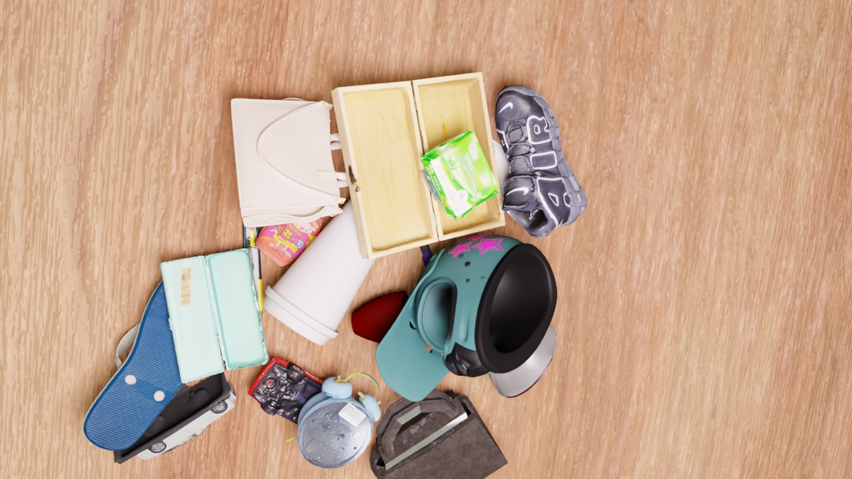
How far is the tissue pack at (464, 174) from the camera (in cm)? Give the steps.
Opposite edges: (444, 142), (478, 205)
Physical span across the line of sight ~ 10.9 cm
Apparent span = sqrt((478 - 444)**2 + (205 - 142)**2) = 72 px
Focal length ~ 610 px
Depth = focal length * physical span / apparent span = 610 * 10.9 / 72 = 92.3 cm
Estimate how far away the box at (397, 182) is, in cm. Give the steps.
Opposite edges: (405, 81), (432, 243)
Physical span across the line of sight ~ 25.2 cm
Apparent span = sqrt((432 - 405)**2 + (243 - 81)**2) = 164 px
Depth = focal length * physical span / apparent span = 610 * 25.2 / 164 = 93.7 cm
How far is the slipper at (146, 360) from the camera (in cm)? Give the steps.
Opposite edges: (165, 292), (86, 436)
Physical span across the line of sight ~ 25.3 cm
Apparent span = sqrt((165 - 86)**2 + (436 - 292)**2) = 164 px
Depth = focal length * physical span / apparent span = 610 * 25.3 / 164 = 94.1 cm
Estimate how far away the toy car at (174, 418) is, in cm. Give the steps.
Opposite edges: (114, 461), (225, 377)
Physical span across the line of sight ~ 21.9 cm
Apparent span = sqrt((225 - 114)**2 + (461 - 377)**2) = 139 px
Depth = focal length * physical span / apparent span = 610 * 21.9 / 139 = 96.1 cm
